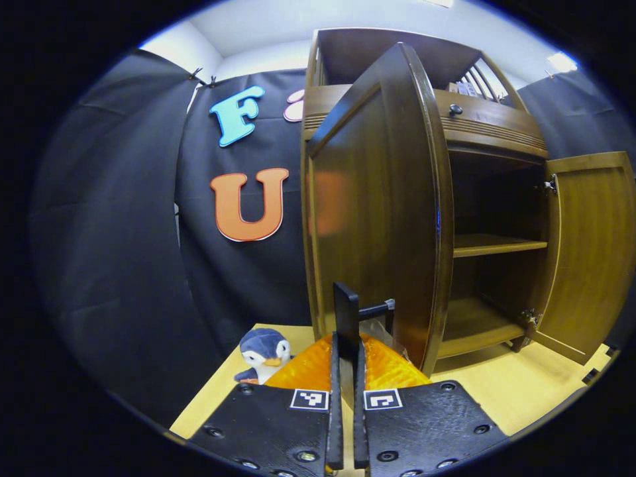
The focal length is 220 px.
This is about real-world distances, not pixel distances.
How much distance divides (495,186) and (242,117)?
3.126 feet

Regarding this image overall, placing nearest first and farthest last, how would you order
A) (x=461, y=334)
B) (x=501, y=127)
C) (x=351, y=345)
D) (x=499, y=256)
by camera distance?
(x=351, y=345)
(x=501, y=127)
(x=461, y=334)
(x=499, y=256)

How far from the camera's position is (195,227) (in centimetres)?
72.6

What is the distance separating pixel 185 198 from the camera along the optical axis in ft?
2.309

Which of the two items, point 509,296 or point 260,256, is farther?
point 260,256

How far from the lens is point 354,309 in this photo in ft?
0.352

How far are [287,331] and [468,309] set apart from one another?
62.6 cm

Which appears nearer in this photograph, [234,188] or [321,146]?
[321,146]

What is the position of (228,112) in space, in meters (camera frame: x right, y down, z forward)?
(-0.402, -0.594, 0.689)

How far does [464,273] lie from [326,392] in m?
0.732

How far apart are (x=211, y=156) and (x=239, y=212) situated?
0.298 meters

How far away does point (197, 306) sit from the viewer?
704mm

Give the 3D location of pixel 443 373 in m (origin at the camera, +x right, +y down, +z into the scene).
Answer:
(0.283, 0.372, 0.340)

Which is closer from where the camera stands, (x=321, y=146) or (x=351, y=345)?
(x=351, y=345)

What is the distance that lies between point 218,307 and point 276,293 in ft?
0.933

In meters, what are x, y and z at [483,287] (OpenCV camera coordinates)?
(0.566, 0.197, 0.553)

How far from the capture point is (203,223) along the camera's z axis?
28.67 inches

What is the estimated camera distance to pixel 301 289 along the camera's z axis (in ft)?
2.458

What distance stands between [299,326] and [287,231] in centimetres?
39.9

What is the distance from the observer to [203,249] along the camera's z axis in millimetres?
740

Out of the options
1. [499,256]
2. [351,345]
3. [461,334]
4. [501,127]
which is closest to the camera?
[351,345]

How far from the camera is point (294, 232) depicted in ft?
2.389

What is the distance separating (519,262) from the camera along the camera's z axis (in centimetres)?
36.6
